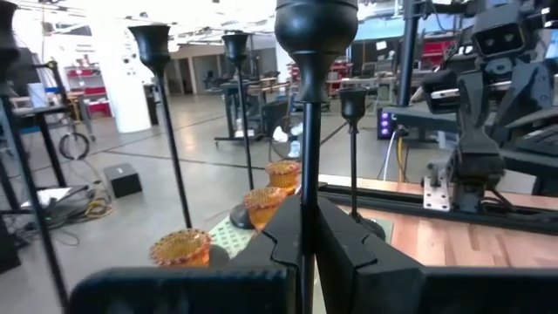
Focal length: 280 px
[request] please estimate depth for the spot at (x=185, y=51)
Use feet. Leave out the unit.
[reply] 19.2
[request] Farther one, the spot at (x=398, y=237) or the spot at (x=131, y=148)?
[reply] spot at (x=131, y=148)
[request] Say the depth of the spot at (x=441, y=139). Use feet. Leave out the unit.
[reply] 9.2
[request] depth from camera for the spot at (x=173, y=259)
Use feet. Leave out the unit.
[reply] 0.6
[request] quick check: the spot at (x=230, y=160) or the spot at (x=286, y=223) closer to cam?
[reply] spot at (x=286, y=223)
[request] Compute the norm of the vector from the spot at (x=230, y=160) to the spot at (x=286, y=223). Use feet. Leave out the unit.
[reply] 12.4
